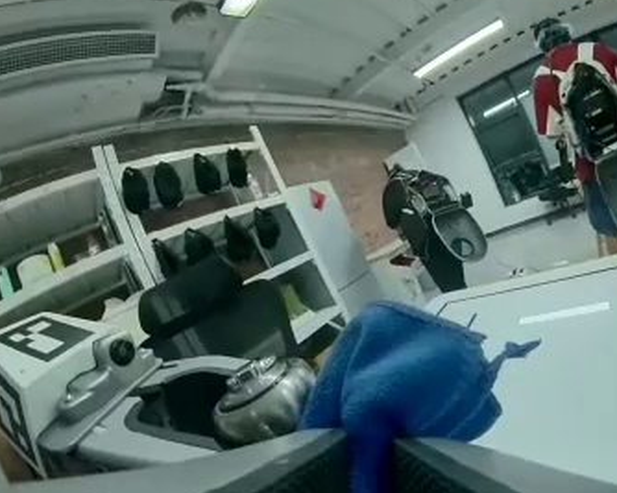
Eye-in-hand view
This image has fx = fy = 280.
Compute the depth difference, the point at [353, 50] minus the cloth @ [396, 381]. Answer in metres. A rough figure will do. About 2.8 meters.
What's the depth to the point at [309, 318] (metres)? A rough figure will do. About 1.8 meters.
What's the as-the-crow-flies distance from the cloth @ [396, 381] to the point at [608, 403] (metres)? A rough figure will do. About 0.2 meters.
